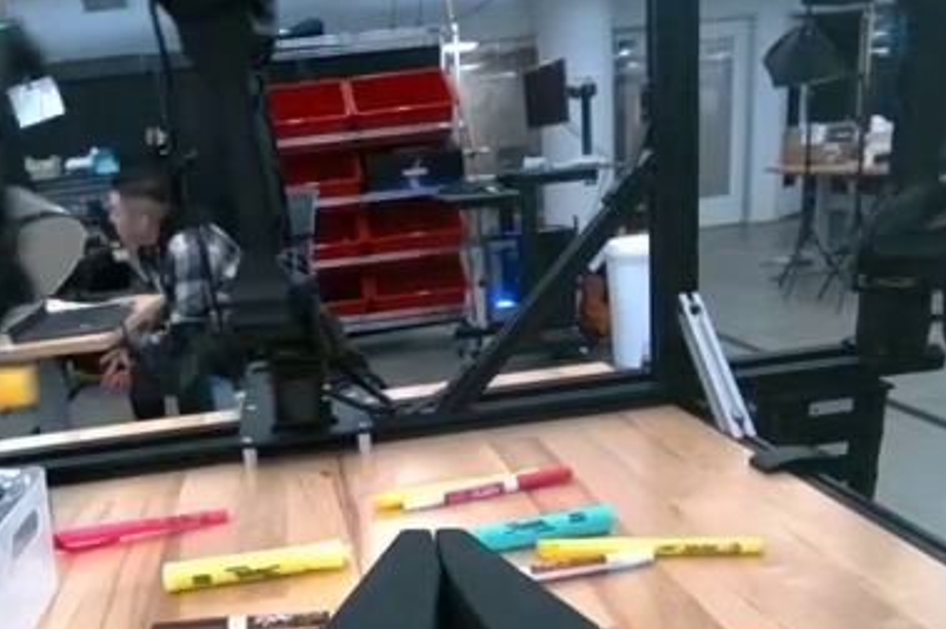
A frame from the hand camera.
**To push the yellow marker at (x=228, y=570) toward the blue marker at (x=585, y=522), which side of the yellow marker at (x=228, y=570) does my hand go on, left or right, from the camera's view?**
left

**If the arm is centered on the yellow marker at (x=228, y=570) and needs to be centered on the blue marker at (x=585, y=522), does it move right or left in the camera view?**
right

